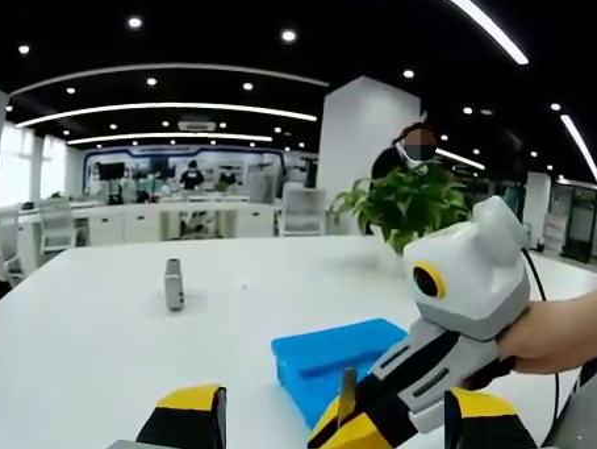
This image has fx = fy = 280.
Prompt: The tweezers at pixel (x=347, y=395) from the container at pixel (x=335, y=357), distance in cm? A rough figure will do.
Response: roughly 19 cm

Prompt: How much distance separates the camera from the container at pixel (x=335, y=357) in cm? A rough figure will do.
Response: roughly 32 cm

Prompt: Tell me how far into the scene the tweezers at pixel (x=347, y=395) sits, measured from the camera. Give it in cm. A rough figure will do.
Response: roughly 15 cm

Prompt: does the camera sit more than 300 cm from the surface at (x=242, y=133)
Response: yes

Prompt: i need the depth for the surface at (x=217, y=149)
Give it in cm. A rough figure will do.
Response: roughly 516 cm

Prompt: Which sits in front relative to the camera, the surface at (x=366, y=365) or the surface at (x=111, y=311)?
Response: the surface at (x=366, y=365)

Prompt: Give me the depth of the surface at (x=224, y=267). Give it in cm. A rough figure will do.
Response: roughly 73 cm

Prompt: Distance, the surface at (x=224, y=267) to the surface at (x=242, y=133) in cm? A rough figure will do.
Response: roughly 491 cm

